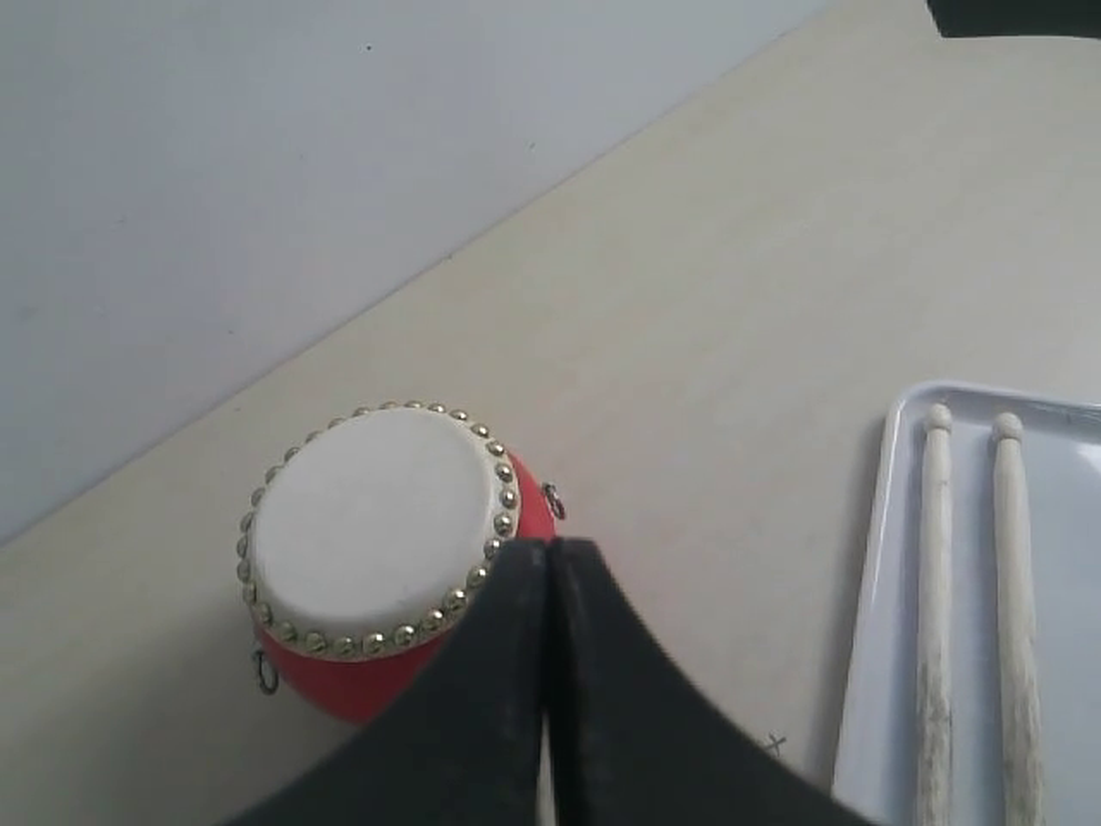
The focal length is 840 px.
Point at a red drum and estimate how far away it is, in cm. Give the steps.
Pixel: (372, 534)
Edges: (254, 663), (485, 427)
Apparent span = sqrt((485 - 254)**2 + (663 - 427)**2) = 330 px
True span ~ 15.2 cm
Distance from the camera = focal length * true span / apparent span = 840 * 15.2 / 330 = 38.7 cm
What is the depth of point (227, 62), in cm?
46.2
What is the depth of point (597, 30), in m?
0.616
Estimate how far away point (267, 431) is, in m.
0.556
